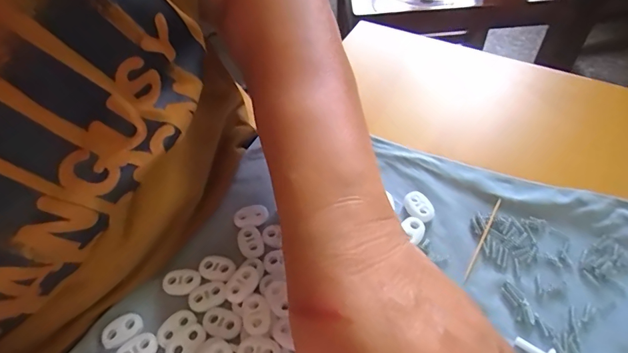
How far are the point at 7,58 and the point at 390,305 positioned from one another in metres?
0.176

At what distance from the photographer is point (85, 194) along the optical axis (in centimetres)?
19.4

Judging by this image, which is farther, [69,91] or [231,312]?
[231,312]

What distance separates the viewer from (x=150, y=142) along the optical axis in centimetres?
20.8

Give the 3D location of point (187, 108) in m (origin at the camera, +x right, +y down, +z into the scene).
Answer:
(-0.068, -0.036, 0.228)

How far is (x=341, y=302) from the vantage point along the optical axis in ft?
0.525

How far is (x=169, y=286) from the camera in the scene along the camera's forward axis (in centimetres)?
24.8

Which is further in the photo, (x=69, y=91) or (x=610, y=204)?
(x=610, y=204)

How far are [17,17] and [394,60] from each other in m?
0.349

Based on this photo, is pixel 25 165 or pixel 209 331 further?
pixel 209 331

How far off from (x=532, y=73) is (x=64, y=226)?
357 millimetres

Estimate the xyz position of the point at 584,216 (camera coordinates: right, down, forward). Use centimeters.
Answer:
(16.5, 2.4, 25.9)

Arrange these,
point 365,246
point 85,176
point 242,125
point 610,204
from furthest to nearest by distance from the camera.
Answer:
point 242,125
point 610,204
point 85,176
point 365,246

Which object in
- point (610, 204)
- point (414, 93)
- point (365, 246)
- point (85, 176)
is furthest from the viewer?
point (414, 93)

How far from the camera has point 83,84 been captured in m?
0.185

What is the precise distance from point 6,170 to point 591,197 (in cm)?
31.3

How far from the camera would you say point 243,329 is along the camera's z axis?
0.229 meters

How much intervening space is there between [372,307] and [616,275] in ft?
0.550

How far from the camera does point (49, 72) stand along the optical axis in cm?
17.5

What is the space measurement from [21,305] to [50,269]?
0.023 m

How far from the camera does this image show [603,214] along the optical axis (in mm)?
259

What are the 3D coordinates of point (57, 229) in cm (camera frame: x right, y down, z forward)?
(-11.2, 2.3, 18.6)

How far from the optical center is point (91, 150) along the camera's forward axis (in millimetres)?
199
